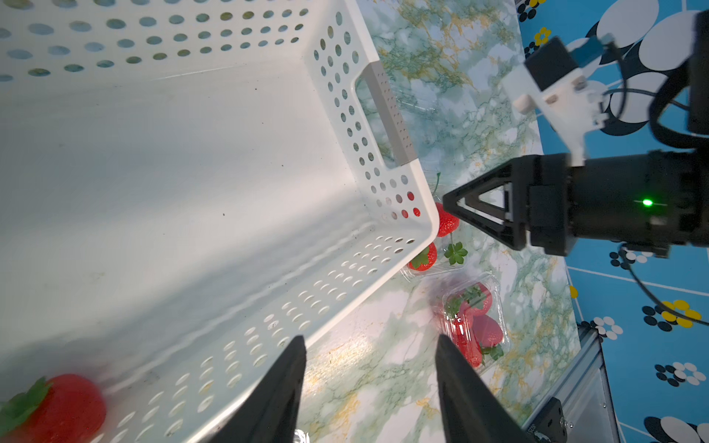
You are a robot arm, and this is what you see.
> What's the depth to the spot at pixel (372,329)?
Around 0.268m.
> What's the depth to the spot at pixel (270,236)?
Around 0.222m.
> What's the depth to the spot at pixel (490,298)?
Around 0.316m.
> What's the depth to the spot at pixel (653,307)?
Around 0.470m.
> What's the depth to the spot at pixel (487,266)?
Around 0.380m.
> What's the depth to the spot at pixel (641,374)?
Around 0.505m.
